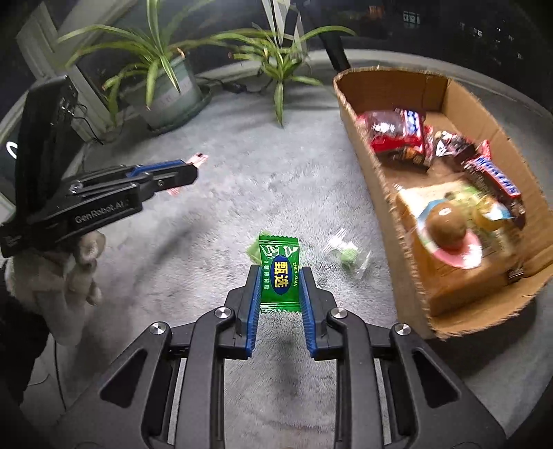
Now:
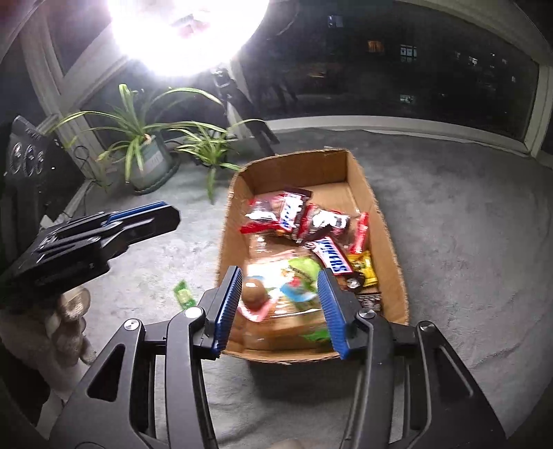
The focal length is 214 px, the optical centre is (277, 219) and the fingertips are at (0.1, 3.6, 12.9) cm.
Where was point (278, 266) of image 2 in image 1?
[444, 191]
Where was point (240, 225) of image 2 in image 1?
[369, 139]
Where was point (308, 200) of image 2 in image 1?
[423, 120]
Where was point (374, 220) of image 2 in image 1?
[502, 147]
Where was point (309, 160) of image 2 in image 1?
[410, 80]
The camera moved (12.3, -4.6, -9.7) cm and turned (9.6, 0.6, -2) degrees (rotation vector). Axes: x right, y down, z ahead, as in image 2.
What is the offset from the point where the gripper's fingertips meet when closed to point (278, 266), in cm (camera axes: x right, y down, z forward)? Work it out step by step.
Same point in image 1: (444, 191)
Lens distortion: too large to triangulate
Depth by eye ≈ 22.7 cm
Right of the camera ≈ 0.0 cm
Down from the camera ≈ 5.1 cm
From the fingertips = (right, down, depth) - fingertips = (0.0, 5.1, 22.7) - (0.1, 3.6, 12.9) = (-0.1, 1.5, 9.8) cm
Between the fingers? no
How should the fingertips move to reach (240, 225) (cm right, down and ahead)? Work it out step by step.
Same point in image 1: (369, 139)
Lens distortion: significant, but it mostly cancels in the depth
Without the rotation = (369, 139) rotated by (-9.6, -0.6, 2) degrees = (364, 181)
Disparity in x = 364 - 240 = 124 px
Pixels from centre = 364 - 277 = 87 px
Depth = (focal length * move right - pixels from centre * move ahead) / disparity = (214 * 12.3 - 87 * (-9.7)) / 124 = (2632.2 - (-843.9)) / 124 = 3476.1 / 124 = 28.0 cm
Right of the camera = (x - centre x) * depth / focal length = (240 - 277) * 28.0 / 214 = -4.8 cm
Down from the camera = (y - centre y) * depth / focal length = (225 - 219) * 28.0 / 214 = 0.8 cm
From the fingertips = (right, down, depth) - fingertips = (-4.8, 0.8, 28.0) - (0.1, 3.6, 12.9) = (-4.9, -2.8, 15.1) cm
Between the fingers? no
